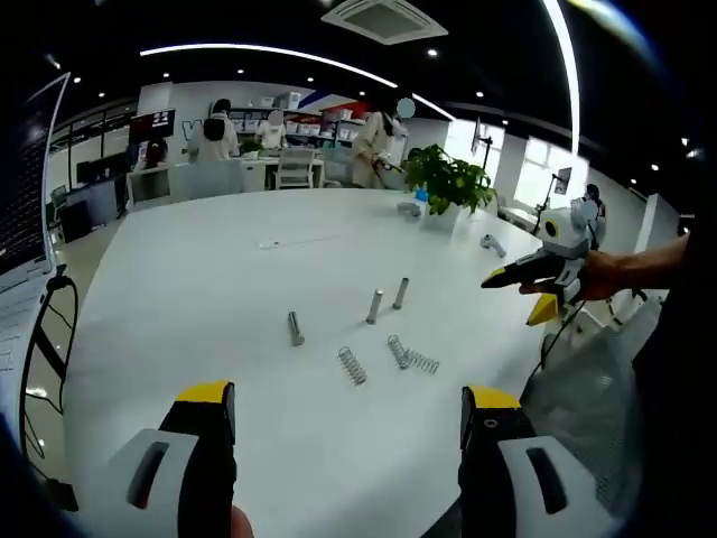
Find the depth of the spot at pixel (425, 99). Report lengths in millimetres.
4275
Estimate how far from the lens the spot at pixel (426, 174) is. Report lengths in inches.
31.9
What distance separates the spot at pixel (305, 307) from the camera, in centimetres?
37.7
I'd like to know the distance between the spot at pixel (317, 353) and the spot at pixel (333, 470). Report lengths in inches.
6.1
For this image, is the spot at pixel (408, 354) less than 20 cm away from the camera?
no
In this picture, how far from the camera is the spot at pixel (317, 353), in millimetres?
299
